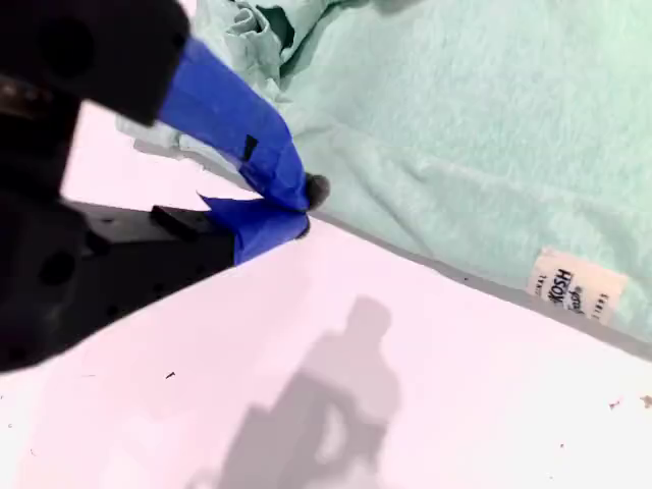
Please report the distance between the lens and point x=399, y=400. I need it in centimetres. Return JSON.
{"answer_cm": 13.4}

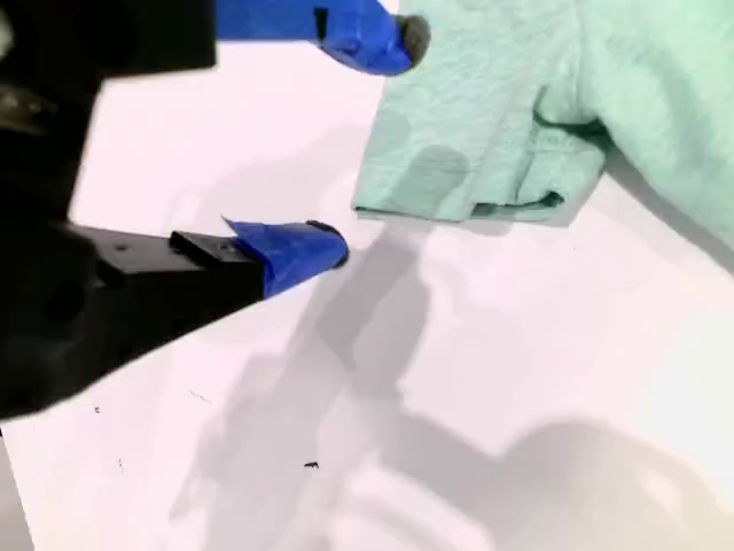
Please report the distance between the lens and point x=617, y=396. I need it in centimetres. Return JSON.
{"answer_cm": 9.3}

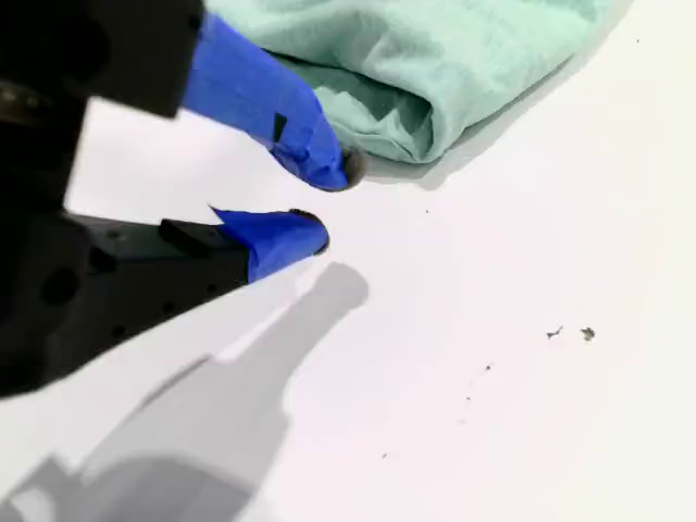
Please report the distance between the lens and point x=671, y=493. I need it in centimetres. Return JSON.
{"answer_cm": 9.8}

